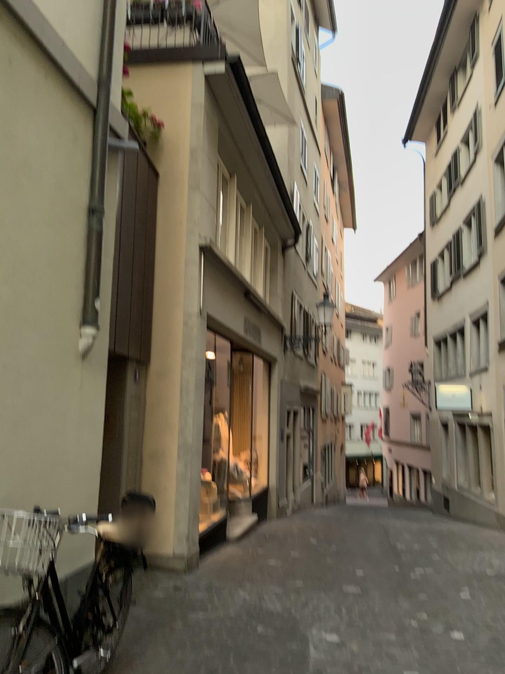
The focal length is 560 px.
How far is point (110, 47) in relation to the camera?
13.4 ft

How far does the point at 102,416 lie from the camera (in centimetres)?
416

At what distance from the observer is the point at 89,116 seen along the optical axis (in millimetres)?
3990

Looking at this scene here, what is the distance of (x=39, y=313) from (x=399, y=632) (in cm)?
369

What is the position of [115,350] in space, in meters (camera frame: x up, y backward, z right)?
(-0.11, -4.26, -1.04)

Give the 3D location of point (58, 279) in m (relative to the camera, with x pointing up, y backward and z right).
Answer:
(0.35, -3.54, -1.23)

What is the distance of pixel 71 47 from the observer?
372cm

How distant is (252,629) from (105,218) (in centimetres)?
334

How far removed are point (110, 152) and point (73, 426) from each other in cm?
196

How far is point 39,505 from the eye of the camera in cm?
326

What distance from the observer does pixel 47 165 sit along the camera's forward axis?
11.2ft

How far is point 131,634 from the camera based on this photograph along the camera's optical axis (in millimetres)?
4168

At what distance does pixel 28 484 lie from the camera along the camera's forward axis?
3.17 m

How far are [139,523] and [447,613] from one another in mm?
2834

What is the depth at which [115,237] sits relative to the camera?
13.8 feet

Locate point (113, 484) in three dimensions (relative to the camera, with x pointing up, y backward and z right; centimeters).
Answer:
(-113, -428, -107)
